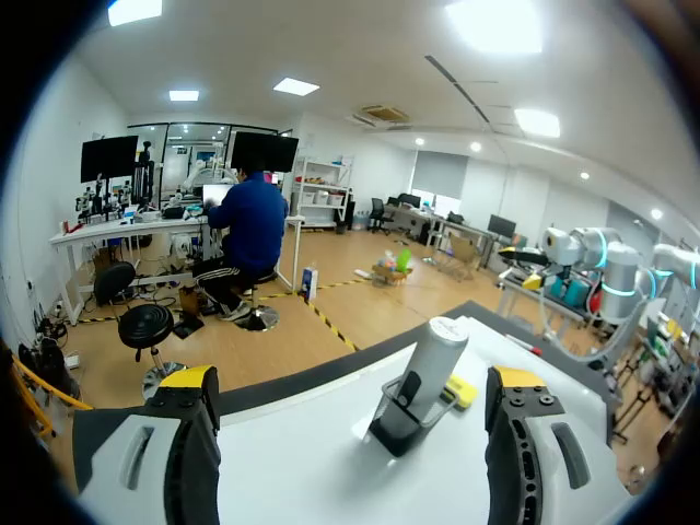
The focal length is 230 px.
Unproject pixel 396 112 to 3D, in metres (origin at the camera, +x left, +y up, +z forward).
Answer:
(-0.714, 2.801, 3.333)

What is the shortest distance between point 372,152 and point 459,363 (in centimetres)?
563.0

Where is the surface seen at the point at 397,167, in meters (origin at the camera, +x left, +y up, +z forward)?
(-1.118, 2.771, 5.709)

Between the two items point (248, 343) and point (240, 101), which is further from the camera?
point (240, 101)

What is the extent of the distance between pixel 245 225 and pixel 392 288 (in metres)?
1.917

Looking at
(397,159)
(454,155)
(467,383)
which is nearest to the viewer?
(467,383)

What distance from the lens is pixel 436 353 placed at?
19.9 centimetres

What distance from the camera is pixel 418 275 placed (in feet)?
11.020

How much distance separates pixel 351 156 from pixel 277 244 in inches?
160.70

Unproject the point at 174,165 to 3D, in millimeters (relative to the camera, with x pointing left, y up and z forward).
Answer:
(4101, 2388, 3618)

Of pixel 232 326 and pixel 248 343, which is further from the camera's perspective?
pixel 232 326

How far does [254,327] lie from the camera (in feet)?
5.185

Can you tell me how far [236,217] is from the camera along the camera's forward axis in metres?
1.234

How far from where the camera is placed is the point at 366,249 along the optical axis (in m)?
4.106

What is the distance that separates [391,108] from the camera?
3.231m

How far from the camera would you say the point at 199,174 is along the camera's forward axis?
2.076 meters

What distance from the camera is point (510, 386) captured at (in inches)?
2.65

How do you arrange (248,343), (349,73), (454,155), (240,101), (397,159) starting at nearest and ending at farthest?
(248,343) < (349,73) < (240,101) < (454,155) < (397,159)

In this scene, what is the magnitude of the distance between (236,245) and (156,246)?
269.8cm

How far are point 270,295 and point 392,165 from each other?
4.948 m

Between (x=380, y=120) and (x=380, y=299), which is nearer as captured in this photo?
(x=380, y=299)

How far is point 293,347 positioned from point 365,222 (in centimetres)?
467.3

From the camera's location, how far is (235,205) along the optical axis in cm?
119.4
